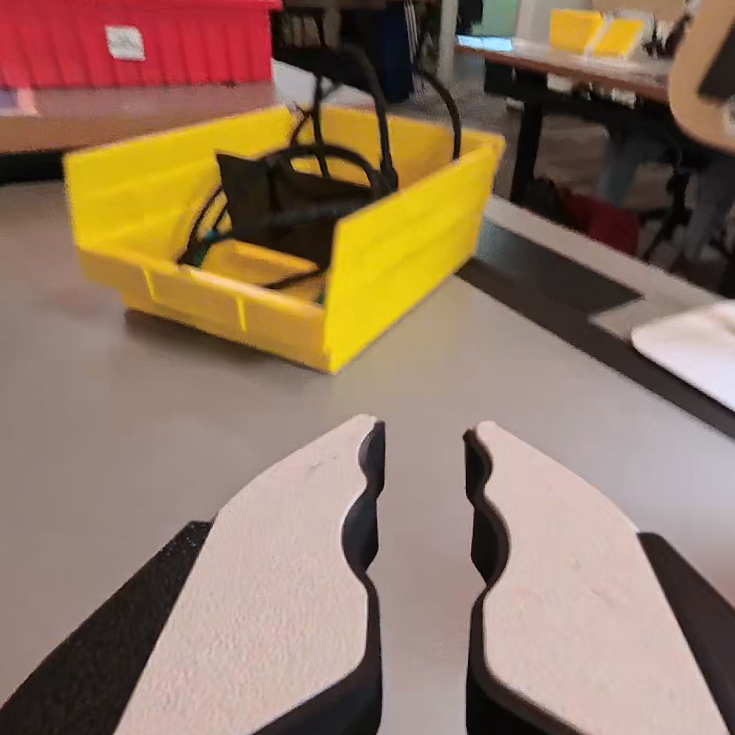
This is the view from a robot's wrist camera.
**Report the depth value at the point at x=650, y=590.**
7.6 cm.

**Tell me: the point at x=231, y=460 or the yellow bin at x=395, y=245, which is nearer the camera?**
The point at x=231, y=460.

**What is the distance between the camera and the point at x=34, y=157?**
76.3 cm.

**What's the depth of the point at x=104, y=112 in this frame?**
76.4 cm.

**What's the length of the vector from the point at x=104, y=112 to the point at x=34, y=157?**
9.4 cm.

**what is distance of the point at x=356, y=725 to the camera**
6.6 cm.

